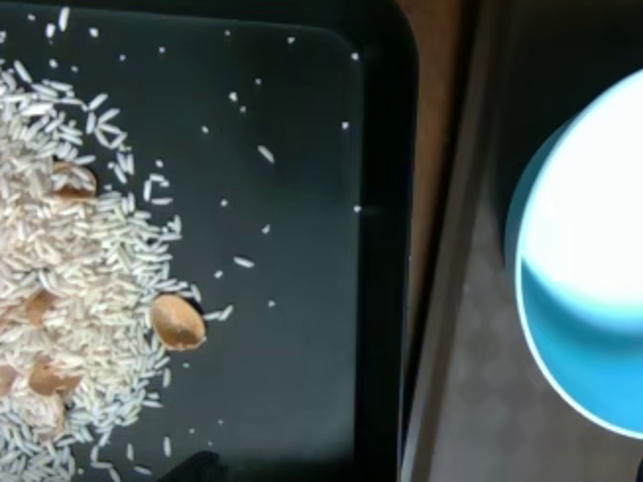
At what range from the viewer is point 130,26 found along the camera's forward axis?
0.205 m

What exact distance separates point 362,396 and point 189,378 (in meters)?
0.059

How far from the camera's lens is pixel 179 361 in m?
0.222

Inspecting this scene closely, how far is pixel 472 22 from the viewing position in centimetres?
21.0

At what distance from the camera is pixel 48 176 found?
0.209 metres

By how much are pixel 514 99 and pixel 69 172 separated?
144 millimetres

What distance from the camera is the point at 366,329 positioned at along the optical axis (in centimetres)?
22.1

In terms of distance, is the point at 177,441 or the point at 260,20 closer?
the point at 260,20

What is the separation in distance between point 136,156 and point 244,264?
0.047 metres

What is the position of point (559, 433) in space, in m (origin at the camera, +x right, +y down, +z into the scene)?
(0.092, 0.075, 0.235)

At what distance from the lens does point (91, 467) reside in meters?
0.226

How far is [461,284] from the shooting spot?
0.730 feet

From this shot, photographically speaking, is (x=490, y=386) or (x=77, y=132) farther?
(x=490, y=386)

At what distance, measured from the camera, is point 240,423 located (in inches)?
8.96

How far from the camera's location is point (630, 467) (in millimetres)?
239

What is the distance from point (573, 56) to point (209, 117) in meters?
0.124

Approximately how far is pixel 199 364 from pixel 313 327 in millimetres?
40

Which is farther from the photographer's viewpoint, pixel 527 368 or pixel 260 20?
pixel 527 368

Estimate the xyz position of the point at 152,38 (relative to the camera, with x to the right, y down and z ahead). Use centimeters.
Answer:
(-5.0, -6.1, 20.6)

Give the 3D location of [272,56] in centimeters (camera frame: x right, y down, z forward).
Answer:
(-1.4, -5.8, 20.8)

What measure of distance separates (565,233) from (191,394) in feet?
0.463
